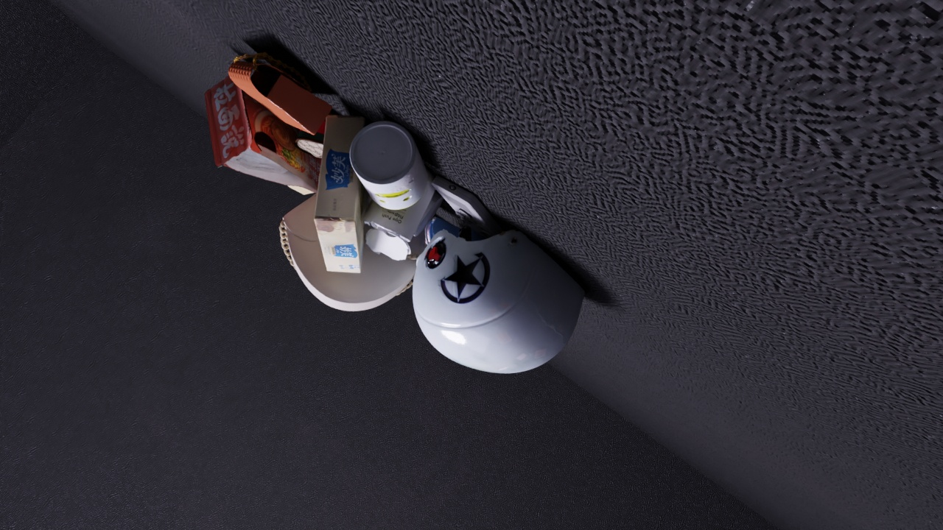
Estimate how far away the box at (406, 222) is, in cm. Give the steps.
Edge pixels: (429, 174), (386, 255)
Real size: about 13.2 cm
Size in pixels = sqrt((429 - 386)^2 + (255 - 174)^2) = 92 px
Focal length: about 680 px
Depth = focal length * real size / size in pixels = 680 * 13.2 / 92 = 97.6 cm
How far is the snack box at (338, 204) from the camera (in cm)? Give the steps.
Edge pixels: (339, 116), (338, 272)
Real size: about 22.2 cm
Size in pixels = sqrt((339 - 338)^2 + (272 - 116)^2) = 156 px
Depth = focal length * real size / size in pixels = 680 * 22.2 / 156 = 96.8 cm
